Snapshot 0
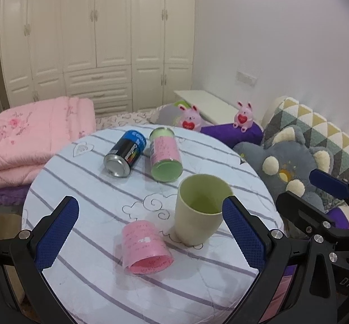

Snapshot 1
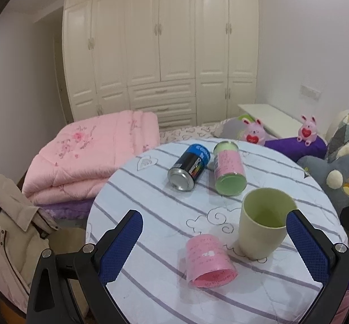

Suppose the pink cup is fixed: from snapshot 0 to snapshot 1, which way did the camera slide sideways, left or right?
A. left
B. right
A

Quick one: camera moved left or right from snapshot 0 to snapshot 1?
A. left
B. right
A

